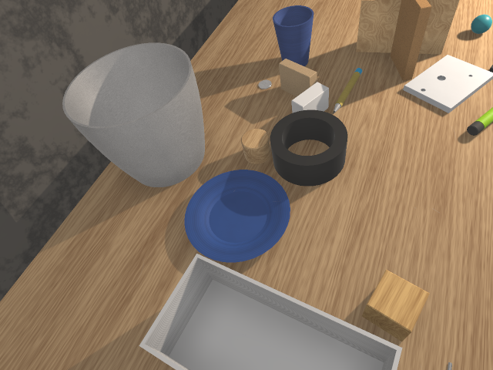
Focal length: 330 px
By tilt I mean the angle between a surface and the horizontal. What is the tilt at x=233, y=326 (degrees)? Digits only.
0

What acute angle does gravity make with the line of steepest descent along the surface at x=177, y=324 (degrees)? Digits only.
0

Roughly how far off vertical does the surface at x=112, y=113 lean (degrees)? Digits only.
9

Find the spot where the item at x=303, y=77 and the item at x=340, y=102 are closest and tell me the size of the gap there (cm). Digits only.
3.8

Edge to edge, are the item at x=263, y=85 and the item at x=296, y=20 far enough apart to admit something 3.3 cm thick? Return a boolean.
true

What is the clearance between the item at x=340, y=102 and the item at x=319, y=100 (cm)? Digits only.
1.0

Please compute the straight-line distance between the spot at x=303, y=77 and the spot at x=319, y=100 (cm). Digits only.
4.9

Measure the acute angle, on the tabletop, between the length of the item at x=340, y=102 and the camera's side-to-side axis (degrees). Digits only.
59

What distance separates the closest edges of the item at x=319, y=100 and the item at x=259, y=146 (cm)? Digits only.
7.1

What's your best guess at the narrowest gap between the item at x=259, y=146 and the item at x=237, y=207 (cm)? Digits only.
2.3

